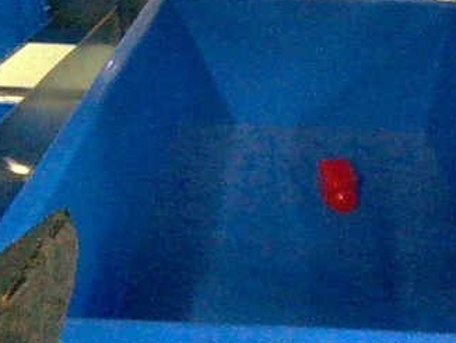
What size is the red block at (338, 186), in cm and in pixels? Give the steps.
Actual size ≈ 5.7 cm
Edge pixels: (336, 159), (341, 212)
Apparent size = √((341 - 336)² + (212 - 159)²) = 53 px
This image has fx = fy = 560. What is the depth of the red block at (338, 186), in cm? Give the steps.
Distance from the camera = focal length · actual size / apparent size = 560 · 5.7 / 53 = 60.2 cm
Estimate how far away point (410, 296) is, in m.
0.47
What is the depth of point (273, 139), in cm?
68.0
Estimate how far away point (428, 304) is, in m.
0.47
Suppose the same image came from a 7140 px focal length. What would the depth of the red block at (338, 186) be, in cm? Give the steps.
Distance from the camera = focal length · actual size / apparent size = 7140 · 5.7 / 53 = 767.9 cm
